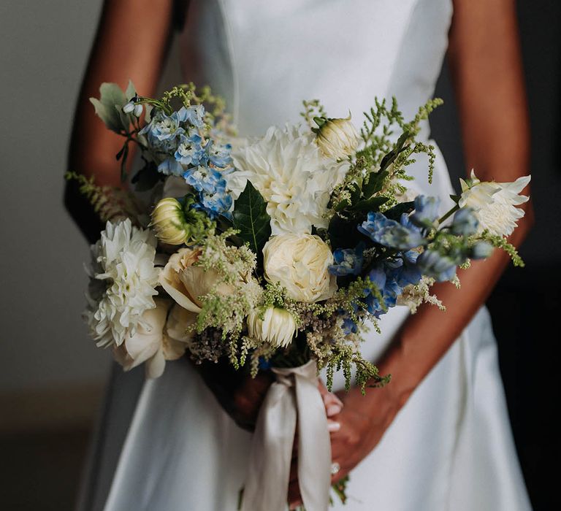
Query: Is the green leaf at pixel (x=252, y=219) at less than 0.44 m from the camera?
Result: no
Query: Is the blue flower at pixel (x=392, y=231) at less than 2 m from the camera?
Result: yes
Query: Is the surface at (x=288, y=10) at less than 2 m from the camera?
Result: yes
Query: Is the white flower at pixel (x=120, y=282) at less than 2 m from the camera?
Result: yes
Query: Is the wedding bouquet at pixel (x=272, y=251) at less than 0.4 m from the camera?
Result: no
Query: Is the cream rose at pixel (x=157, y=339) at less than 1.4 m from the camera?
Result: yes
